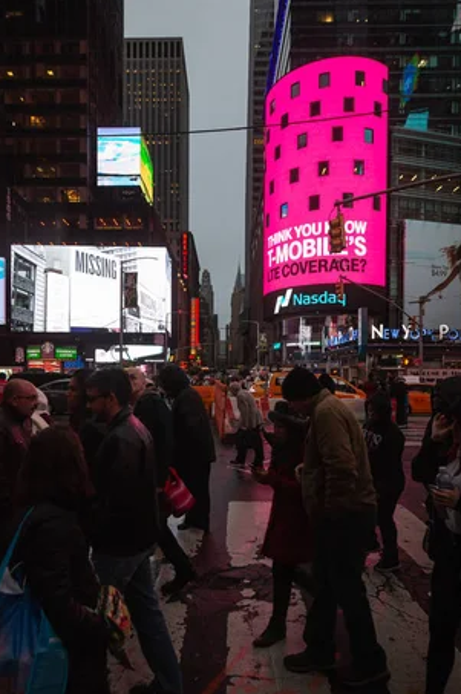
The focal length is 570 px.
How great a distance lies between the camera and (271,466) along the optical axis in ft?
15.4

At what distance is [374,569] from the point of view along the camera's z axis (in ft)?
20.4

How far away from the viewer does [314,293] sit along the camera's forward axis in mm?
54659

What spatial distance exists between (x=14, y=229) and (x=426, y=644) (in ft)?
226

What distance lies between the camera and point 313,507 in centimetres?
389

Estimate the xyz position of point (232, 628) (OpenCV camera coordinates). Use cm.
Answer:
(1, 235, 476)

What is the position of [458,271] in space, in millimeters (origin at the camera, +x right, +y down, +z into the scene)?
(21584, -7117, 54980)

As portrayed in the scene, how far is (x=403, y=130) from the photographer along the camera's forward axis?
2391 inches

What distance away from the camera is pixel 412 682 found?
3948mm

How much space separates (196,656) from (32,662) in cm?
250

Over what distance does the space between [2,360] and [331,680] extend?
65217 millimetres

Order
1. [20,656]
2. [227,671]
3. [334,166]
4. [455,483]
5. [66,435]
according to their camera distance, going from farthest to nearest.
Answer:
[334,166], [227,671], [455,483], [66,435], [20,656]

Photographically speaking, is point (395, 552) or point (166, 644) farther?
point (395, 552)

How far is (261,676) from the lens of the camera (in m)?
4.00

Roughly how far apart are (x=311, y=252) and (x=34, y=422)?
51528 millimetres

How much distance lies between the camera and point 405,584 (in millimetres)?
5809

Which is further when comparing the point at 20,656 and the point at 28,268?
the point at 28,268

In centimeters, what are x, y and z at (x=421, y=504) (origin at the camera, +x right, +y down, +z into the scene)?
(308, 255, 934)

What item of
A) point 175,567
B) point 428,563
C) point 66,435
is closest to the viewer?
point 66,435

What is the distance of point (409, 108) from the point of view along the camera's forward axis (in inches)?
3097

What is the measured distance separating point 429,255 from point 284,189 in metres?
16.3

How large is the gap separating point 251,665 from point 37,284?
6087cm

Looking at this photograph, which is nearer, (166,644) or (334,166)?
(166,644)
